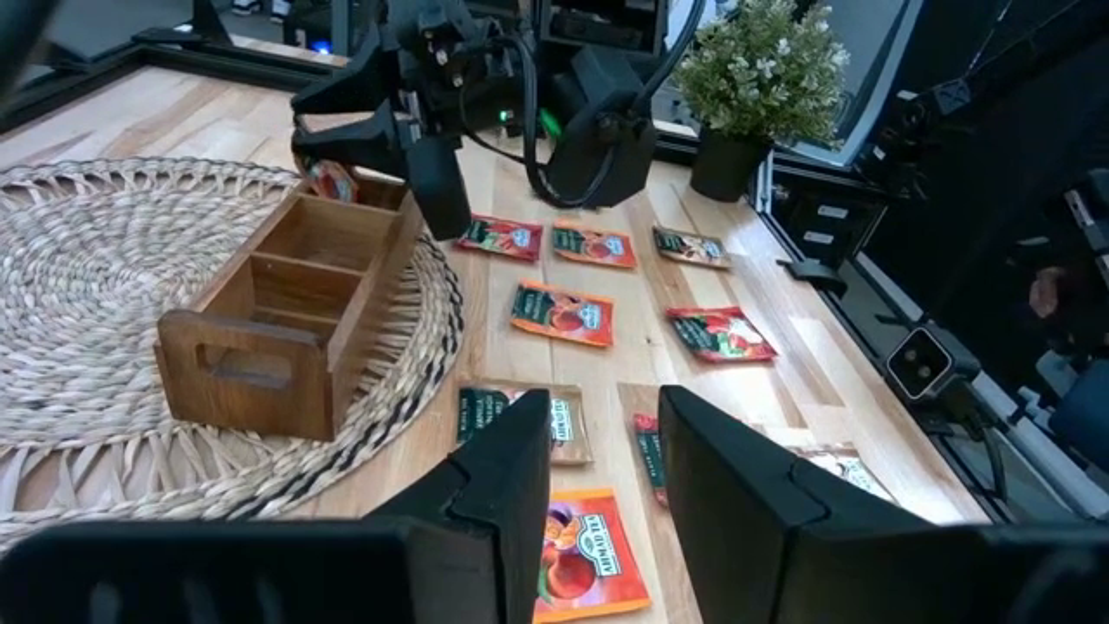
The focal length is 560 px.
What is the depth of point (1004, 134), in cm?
194.2
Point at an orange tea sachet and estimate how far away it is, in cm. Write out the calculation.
Position in the image: (557, 312)
Edges: (513, 302), (613, 325)
Size in pixels = √((613 − 513)² + (325 − 302)²) = 103 px
True size ≈ 7.6 cm
Depth = focal length × true size / size in pixels = 560 × 7.6 / 103 = 41.3 cm
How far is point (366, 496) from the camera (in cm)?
27.0
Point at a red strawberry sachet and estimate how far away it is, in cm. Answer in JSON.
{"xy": [506, 236], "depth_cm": 49.0}
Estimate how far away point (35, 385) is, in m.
0.27
